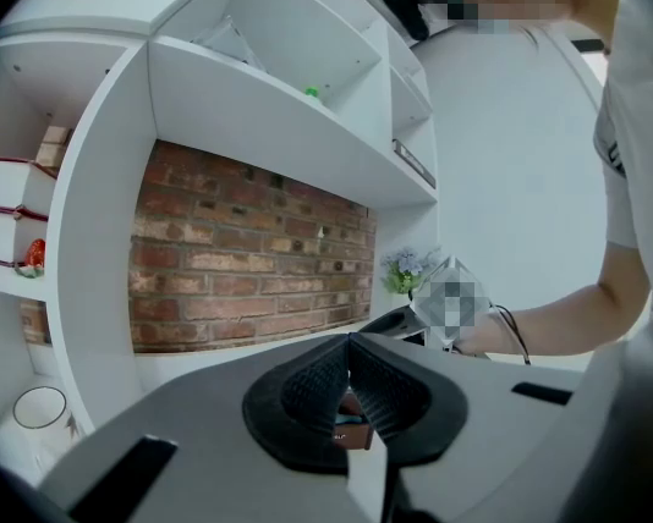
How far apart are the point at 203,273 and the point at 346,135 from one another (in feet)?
1.41

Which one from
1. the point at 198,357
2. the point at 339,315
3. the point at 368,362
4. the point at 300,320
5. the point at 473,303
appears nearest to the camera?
the point at 368,362

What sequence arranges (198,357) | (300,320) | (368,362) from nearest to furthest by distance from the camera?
1. (368,362)
2. (198,357)
3. (300,320)

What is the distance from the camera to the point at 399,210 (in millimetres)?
603

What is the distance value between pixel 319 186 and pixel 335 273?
30.5 cm

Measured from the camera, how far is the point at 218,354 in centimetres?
36.3

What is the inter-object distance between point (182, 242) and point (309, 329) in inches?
17.61

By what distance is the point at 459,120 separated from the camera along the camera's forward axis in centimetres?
62.4

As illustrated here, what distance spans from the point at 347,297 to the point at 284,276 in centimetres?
28.0

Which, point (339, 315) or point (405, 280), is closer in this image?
point (405, 280)

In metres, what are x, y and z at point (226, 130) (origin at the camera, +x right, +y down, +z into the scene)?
(-0.178, -0.222, 0.257)

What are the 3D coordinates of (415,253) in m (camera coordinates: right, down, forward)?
(0.246, -0.020, 0.477)

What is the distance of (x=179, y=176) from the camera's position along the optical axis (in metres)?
0.35

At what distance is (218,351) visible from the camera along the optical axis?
0.37 m

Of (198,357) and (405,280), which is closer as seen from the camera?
(198,357)

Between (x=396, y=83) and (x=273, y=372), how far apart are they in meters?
0.68

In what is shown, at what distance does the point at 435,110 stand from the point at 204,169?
3.695 feet

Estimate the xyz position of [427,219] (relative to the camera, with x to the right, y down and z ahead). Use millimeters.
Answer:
(319, -132, 522)

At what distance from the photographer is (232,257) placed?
44.7 cm

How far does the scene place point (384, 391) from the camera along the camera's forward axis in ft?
0.25

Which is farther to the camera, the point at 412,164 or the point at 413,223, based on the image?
the point at 413,223

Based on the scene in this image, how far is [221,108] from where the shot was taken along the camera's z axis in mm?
203

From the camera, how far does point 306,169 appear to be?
1.315 feet
